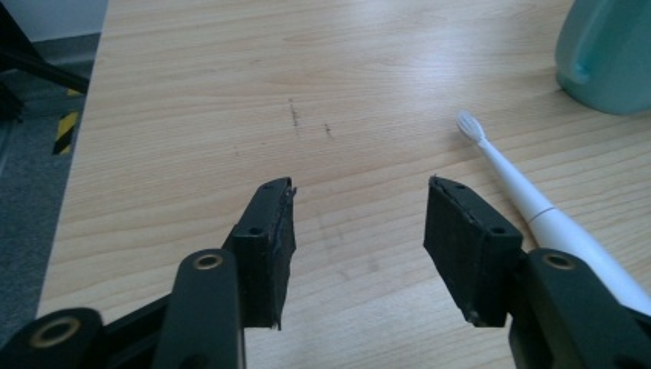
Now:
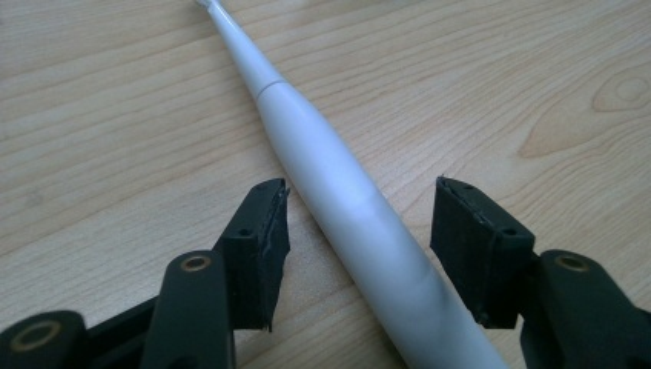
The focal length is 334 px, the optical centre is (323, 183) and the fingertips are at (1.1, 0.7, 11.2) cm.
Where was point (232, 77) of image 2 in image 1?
[494, 193]
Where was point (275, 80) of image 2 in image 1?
[547, 205]
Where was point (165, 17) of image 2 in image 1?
[435, 142]
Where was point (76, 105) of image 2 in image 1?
[387, 201]
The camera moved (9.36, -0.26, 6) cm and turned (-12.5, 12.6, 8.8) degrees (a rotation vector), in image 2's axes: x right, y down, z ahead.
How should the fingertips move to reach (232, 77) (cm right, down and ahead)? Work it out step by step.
Match in image 1: (494, 193)
Lens distortion: small
With the camera's turn undone = (494, 193) rotated by (12.5, -12.6, -8.8) degrees = (407, 102)
Parallax in x = 407 - 232 = 175 px
Pixels from centre = 407 - 323 = 84 px
Depth = (focal length × move right - pixels from centre × move ahead) / parallax = (334 × 9.36 - 84 × 6) / 175 = (3126.24 - 504) / 175 = 2622.24 / 175 = 15.0 cm
Right of the camera = (x - centre x) × depth / focal length = (232 - 323) × 15.0 / 334 = -4.1 cm
Down from the camera = (y - centre y) × depth / focal length = (77 - 183) × 15.0 / 334 = -4.8 cm
From the fingertips = (right, down, depth) - fingertips = (-4.1, -4.8, 15.0) - (1.1, 0.7, 11.2) = (-5.2, -5.5, 3.8) cm
Between the fingers? no
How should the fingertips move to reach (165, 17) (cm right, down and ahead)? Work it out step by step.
Match in image 1: (435, 142)
Lens distortion: small
With the camera's turn undone = (435, 142) rotated by (12.5, -12.6, -8.8) degrees = (349, 57)
Parallax in x = 349 - 165 = 184 px
Pixels from centre = 349 - 323 = 26 px
Depth = (focal length × move right - pixels from centre × move ahead) / parallax = (334 × 9.36 - 26 × 6) / 184 = (3126.24 - 156) / 184 = 2970.24 / 184 = 16.1 cm
Right of the camera ≈ -7.8 cm
Down from the camera ≈ -8.1 cm
From the fingertips = (right, down, depth) - fingertips = (-7.8, -8.1, 16.1) - (1.1, 0.7, 11.2) = (-8.9, -8.8, 4.9) cm
Between the fingers? no
